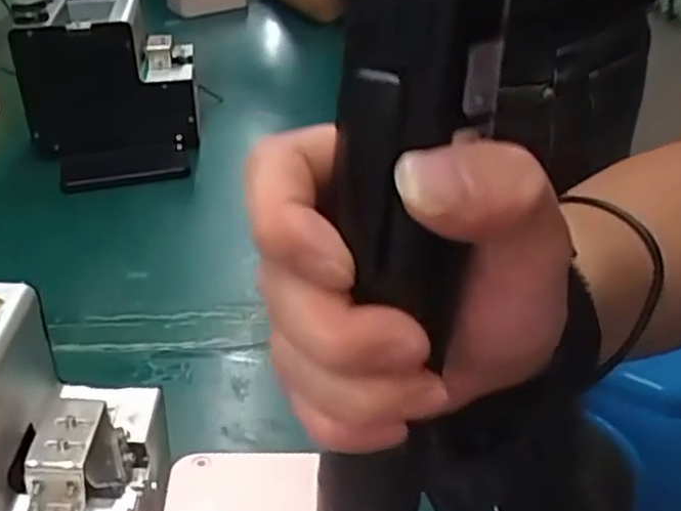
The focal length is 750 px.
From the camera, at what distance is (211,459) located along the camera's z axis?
0.394 metres

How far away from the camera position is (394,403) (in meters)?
0.206

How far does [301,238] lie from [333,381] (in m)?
0.041

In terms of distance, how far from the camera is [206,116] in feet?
3.002

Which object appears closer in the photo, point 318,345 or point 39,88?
point 318,345

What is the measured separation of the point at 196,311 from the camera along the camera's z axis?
58.0 centimetres

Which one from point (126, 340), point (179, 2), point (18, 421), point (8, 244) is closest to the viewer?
point (18, 421)

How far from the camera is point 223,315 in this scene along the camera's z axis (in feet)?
1.882

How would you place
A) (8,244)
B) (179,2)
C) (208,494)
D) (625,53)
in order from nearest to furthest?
(208,494)
(625,53)
(8,244)
(179,2)

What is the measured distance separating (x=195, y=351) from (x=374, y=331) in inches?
14.36

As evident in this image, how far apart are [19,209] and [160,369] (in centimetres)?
40.3

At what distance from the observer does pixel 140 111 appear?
791 millimetres

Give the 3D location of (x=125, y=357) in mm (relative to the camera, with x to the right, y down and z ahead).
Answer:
(-155, 74, 530)

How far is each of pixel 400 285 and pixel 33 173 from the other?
73.5cm

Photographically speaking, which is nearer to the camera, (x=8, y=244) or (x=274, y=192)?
(x=274, y=192)

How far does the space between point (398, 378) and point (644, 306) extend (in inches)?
6.84

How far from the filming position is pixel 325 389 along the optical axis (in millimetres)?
205

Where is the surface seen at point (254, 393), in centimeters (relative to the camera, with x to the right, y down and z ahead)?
(-5.7, 9.2, 49.8)

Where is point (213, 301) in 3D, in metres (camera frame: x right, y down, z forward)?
(-0.101, 0.037, 0.591)

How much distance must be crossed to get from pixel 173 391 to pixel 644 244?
309mm

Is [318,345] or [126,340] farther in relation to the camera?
[126,340]

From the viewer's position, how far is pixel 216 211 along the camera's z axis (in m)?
0.892

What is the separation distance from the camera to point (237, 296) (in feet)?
1.964
